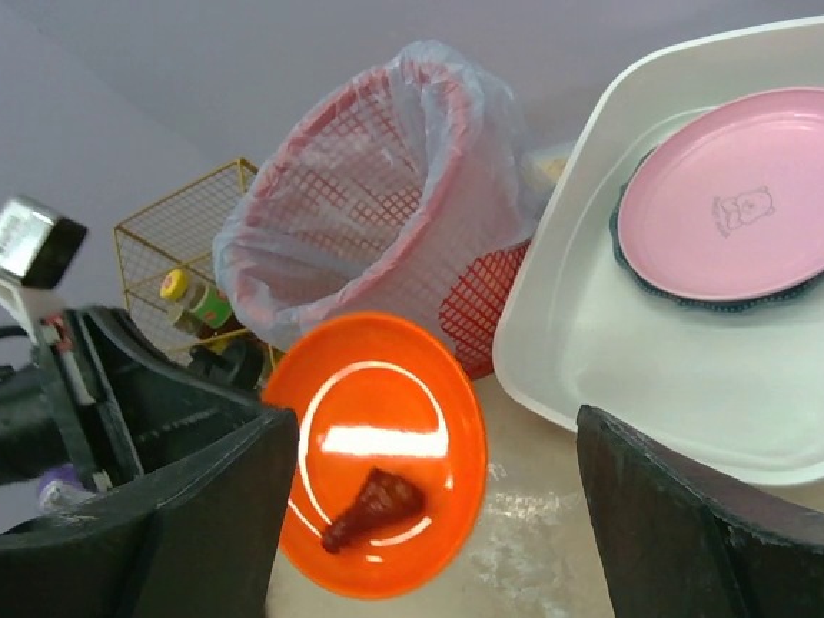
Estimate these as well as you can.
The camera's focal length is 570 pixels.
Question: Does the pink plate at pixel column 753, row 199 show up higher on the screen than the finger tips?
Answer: yes

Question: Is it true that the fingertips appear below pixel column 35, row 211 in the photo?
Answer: yes

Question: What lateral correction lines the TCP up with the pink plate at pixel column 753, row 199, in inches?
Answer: right by 10.2

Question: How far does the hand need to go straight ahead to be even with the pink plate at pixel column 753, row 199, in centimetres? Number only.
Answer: 30.7

